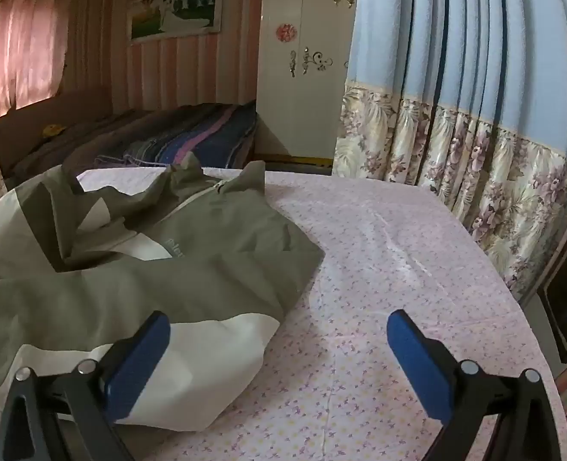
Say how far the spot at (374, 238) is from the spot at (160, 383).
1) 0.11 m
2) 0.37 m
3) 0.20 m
2)
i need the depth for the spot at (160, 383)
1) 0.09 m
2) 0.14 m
2)
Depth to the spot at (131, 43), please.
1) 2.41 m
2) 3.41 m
1)
